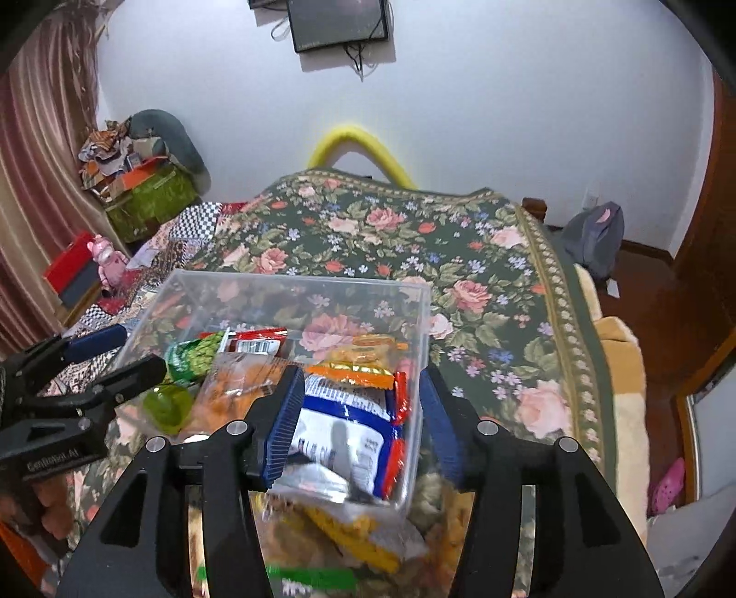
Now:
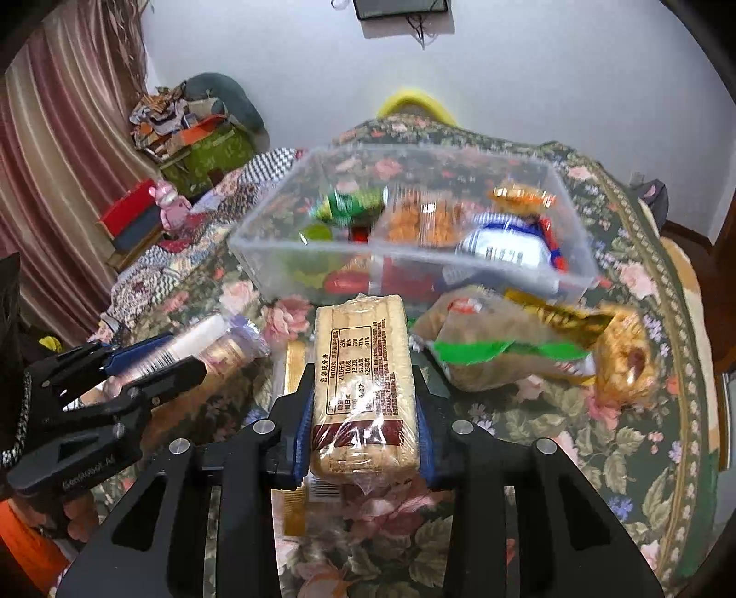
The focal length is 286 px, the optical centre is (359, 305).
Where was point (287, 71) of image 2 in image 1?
[226, 109]
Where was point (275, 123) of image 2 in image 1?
[215, 161]
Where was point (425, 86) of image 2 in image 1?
[363, 120]
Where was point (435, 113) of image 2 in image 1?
[371, 149]
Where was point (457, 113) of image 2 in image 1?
[394, 147]
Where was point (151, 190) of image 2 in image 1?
[89, 245]
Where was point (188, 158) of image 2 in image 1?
[130, 202]
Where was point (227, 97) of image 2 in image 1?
[168, 136]
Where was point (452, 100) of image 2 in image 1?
[391, 134]
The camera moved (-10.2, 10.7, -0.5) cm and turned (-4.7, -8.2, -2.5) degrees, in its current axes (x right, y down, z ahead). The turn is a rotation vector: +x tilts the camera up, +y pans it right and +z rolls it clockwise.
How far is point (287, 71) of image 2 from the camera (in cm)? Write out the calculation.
Match in image 1: (226, 109)
Lens distortion: too large to triangulate
Estimated depth ~ 107.6 cm
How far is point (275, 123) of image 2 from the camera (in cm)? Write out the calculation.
Match in image 1: (215, 161)
Lens distortion: too large to triangulate
Estimated depth ~ 134.9 cm
